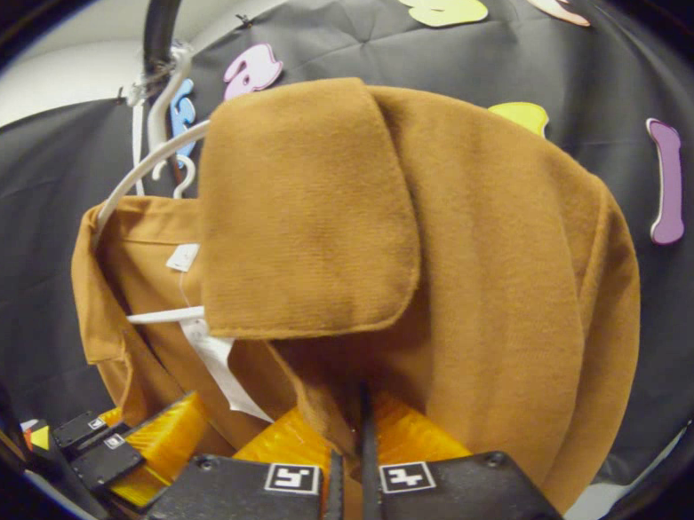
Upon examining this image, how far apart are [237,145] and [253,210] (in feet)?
0.085

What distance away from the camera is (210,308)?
64mm

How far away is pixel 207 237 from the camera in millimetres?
69

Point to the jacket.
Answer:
(488, 287)

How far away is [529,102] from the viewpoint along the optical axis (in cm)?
36.2

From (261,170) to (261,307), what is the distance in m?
0.042

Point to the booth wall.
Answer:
(43, 180)

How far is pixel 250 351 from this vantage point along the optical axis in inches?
5.41

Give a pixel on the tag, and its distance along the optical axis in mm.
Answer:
(217,362), 146 mm

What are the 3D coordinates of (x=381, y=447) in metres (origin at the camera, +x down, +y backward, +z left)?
(0.071, -0.075, -0.012)

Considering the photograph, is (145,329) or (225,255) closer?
(225,255)

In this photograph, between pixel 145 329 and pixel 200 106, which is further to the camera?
pixel 200 106

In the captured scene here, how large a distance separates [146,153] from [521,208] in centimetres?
122.7

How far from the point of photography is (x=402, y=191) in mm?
74

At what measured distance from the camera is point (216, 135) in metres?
0.075

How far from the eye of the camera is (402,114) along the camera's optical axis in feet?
0.256

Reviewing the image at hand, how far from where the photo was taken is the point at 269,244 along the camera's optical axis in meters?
0.070

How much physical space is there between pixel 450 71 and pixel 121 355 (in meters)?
0.672

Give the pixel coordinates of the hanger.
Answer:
(150, 162)

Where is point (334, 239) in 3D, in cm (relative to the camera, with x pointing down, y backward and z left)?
(-0.6, -7.1, 0.3)

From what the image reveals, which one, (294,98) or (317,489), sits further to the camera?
(294,98)
